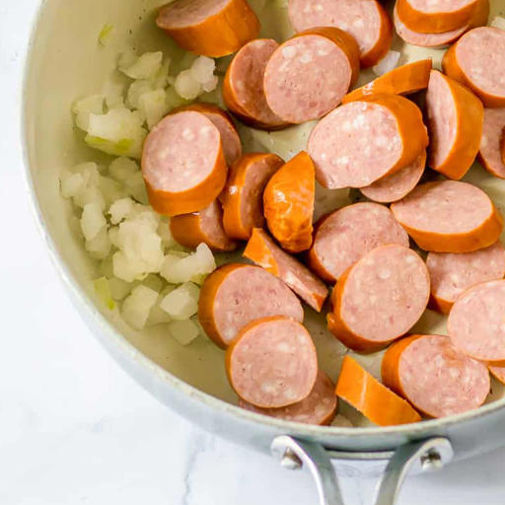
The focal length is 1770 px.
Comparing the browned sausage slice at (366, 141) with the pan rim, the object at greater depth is the browned sausage slice.
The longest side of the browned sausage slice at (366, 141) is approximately 0.05 meters.
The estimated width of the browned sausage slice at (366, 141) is 0.03 meters.
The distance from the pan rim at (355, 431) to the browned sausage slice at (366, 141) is 0.15 meters.
